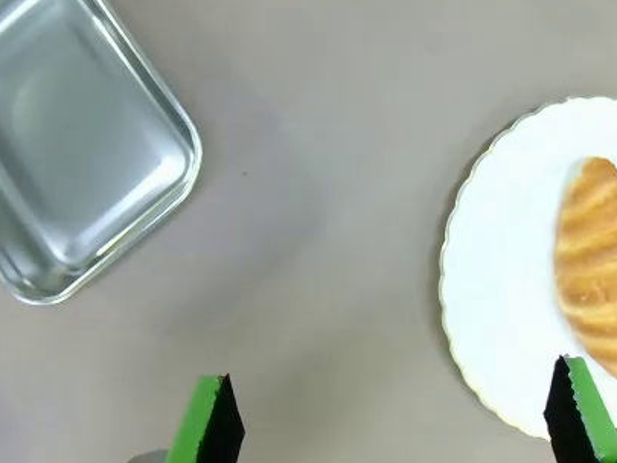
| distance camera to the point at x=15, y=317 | 30.7 cm. |
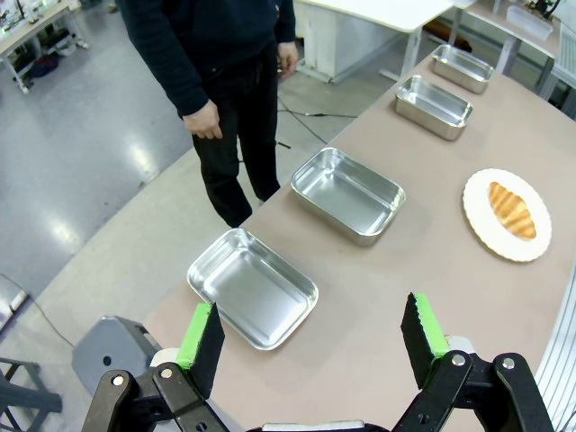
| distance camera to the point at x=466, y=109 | 69.5 cm. |
